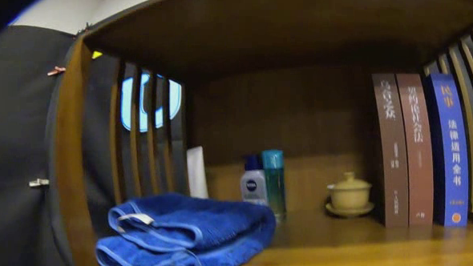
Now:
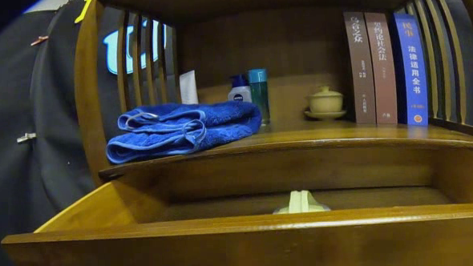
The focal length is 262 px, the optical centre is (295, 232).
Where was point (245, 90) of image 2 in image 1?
[259, 175]
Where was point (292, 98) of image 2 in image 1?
[312, 187]
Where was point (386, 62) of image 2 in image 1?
[422, 145]
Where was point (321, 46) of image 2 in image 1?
[346, 117]
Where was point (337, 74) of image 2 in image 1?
[363, 154]
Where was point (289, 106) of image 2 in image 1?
[308, 197]
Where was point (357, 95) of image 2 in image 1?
[388, 191]
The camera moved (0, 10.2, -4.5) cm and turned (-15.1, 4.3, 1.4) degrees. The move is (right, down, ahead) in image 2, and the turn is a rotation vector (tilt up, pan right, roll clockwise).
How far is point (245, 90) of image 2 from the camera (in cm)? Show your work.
Match in image 1: (259, 175)
Lens distortion: too large to triangulate
Depth by eye: about 46.3 cm
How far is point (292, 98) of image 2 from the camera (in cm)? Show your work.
Match in image 1: (312, 187)
Lens distortion: too large to triangulate
Depth by eye: about 52.5 cm
